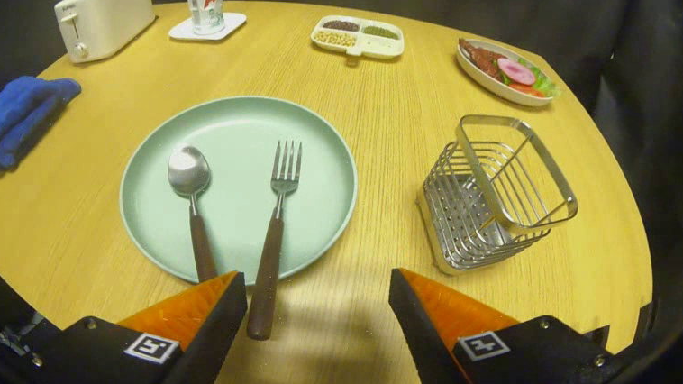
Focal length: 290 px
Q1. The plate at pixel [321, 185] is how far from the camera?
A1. 26cm

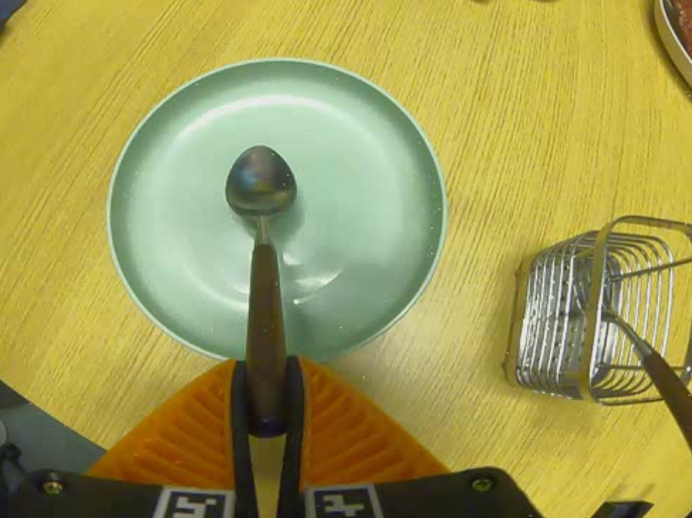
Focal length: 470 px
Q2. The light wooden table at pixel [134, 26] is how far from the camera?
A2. 31cm

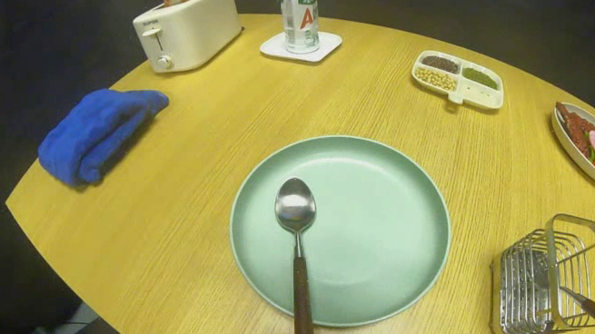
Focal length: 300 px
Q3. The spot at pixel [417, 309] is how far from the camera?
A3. 22cm

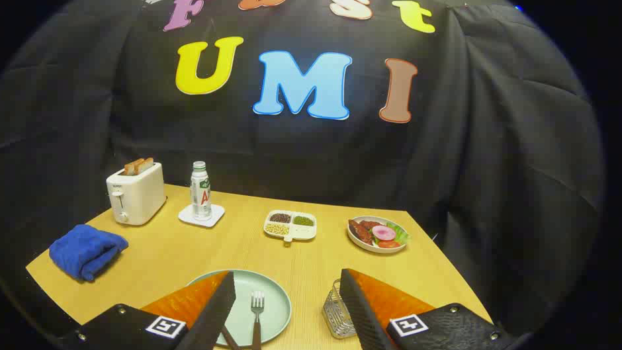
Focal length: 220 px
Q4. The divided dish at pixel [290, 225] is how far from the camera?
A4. 63cm

